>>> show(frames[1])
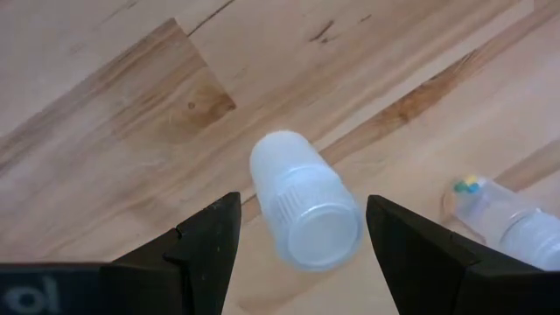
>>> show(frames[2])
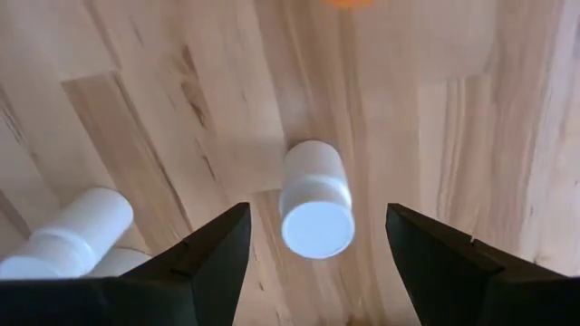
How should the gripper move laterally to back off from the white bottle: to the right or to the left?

right

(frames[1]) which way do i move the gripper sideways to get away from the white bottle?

left

